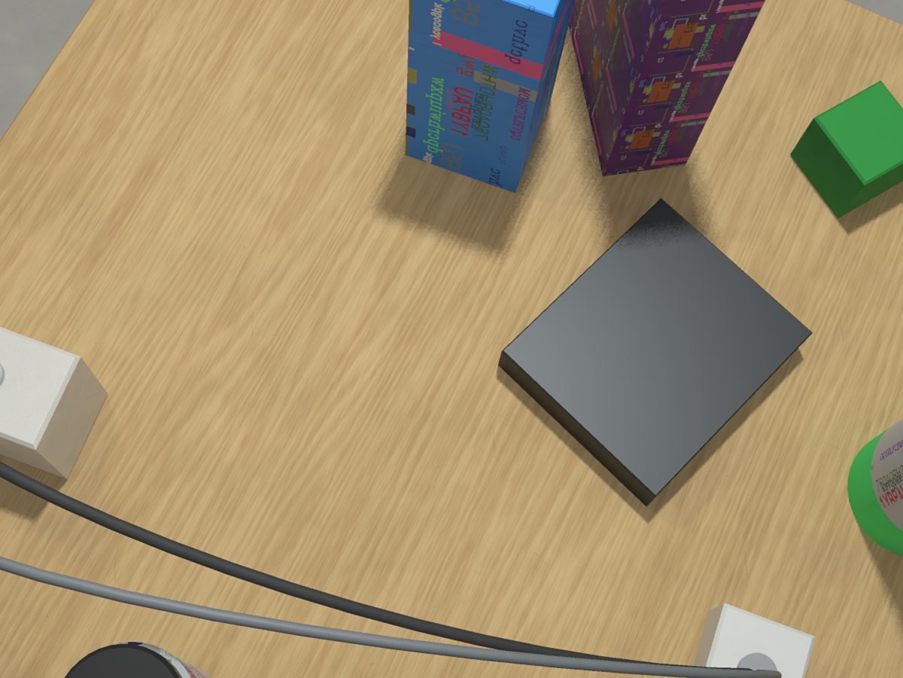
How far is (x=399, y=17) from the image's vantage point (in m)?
0.85

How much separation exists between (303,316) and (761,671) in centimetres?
34.2

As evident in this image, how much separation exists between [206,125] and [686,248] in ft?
1.01

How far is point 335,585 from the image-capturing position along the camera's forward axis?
0.73 metres

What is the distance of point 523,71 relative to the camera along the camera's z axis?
681mm

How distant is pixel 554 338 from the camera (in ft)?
2.48

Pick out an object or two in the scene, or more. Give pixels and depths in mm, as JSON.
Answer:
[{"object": "block", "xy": [854, 149], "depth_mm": 779}]

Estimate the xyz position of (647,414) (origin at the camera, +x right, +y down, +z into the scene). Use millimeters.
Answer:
(112, 43, 745)

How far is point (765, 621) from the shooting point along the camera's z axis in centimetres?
70.0

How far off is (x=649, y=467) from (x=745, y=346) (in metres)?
0.09

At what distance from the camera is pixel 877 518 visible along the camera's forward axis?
73.3 cm

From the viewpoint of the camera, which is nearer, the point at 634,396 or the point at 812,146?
the point at 634,396

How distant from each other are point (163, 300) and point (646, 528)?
31.6cm

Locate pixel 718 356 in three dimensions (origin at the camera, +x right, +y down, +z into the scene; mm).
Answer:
(155, 10, 758)

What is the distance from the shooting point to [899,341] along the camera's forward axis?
2.614 ft

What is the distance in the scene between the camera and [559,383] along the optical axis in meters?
0.75

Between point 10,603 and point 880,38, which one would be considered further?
point 880,38

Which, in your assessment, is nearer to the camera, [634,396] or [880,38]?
[634,396]
